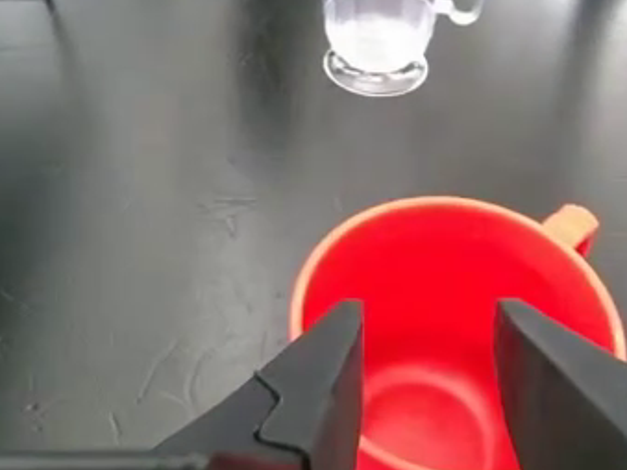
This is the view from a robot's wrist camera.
Does the gripper undershoot the red mug with its fingertips when it advances 40 millimetres in its pointing direction?
Options: No | Yes
Answer:
Yes
For a robot that picked up the handle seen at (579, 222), which way would it carry it to reach the red mug, left or right in the frame?
Options: left | right
Answer:
left
